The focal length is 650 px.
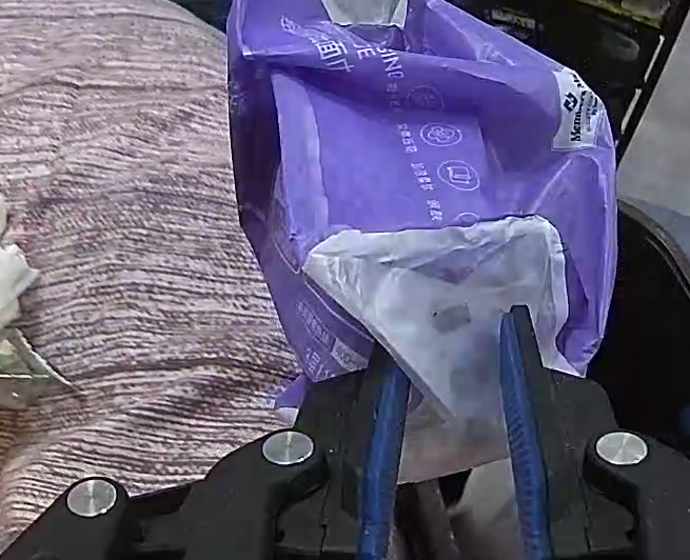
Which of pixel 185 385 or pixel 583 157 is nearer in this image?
pixel 583 157

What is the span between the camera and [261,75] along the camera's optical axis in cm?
11.6

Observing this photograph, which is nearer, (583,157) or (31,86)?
(583,157)

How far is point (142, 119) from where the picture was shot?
304mm

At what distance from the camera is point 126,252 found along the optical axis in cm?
25.9

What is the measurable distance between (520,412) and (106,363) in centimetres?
18.2

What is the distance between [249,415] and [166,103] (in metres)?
0.174

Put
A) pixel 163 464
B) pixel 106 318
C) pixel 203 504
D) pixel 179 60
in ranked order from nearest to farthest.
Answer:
1. pixel 203 504
2. pixel 163 464
3. pixel 106 318
4. pixel 179 60

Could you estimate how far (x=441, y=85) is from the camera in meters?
0.124

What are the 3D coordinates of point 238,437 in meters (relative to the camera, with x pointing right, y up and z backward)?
(-0.036, -0.053, -0.212)

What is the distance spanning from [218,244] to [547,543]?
0.717ft

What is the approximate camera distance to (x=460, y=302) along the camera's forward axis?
11.2 centimetres

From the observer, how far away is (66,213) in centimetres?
27.4

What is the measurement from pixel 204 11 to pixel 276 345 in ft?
2.851

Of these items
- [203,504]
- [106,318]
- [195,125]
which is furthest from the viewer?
[195,125]

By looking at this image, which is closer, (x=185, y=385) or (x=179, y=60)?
(x=185, y=385)

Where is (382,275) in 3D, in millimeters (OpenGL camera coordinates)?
(6, 1, -108)

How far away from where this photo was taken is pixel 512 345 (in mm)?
104

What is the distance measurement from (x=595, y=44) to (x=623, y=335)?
1.244ft

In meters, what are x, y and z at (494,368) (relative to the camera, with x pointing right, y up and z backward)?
(0.026, -0.016, -0.114)

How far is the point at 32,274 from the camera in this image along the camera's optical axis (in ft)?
0.865

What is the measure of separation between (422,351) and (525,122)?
0.182 ft

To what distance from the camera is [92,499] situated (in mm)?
75
